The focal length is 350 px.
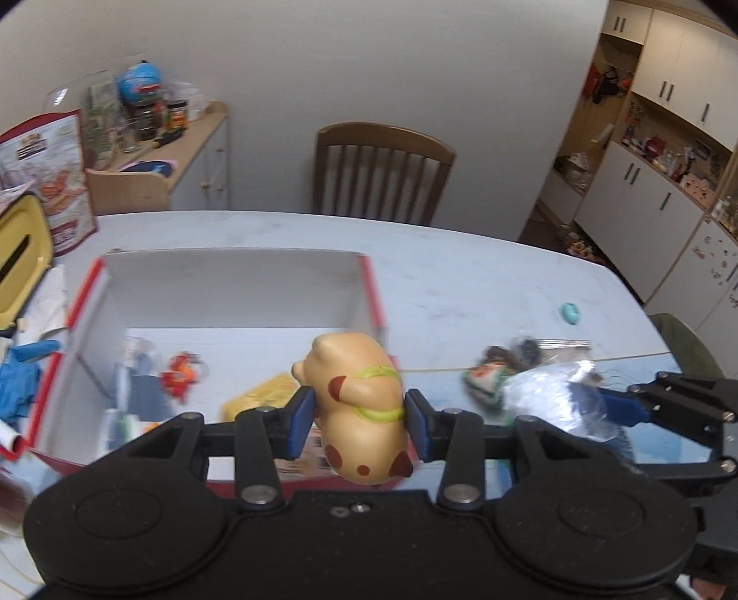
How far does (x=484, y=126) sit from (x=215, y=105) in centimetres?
93.5

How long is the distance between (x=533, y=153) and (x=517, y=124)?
0.156m

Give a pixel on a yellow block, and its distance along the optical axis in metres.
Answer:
(263,397), 0.290 metres

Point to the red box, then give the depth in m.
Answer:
[369, 286], 0.308 m

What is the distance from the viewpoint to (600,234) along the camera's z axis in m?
2.111

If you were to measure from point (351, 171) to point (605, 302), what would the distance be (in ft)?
2.803

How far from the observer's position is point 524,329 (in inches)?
18.41

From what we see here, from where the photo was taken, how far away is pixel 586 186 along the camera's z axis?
2.207 metres

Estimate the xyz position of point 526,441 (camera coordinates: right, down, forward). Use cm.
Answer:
(4.4, 3.4, 8.0)

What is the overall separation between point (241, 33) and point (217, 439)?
44.56 inches

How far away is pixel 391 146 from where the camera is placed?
99.3 cm

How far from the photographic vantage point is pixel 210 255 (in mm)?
304

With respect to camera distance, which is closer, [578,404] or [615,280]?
[578,404]

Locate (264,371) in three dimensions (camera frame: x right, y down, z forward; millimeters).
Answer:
(-101, 59, 345)

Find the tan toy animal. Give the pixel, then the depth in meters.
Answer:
(362, 406), 0.141 meters

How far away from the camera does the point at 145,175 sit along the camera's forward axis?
18.52 inches

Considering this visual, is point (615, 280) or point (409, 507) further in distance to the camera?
point (615, 280)

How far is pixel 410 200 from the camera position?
45.05 inches

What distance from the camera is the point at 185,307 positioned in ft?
1.114

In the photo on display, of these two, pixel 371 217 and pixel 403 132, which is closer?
pixel 403 132
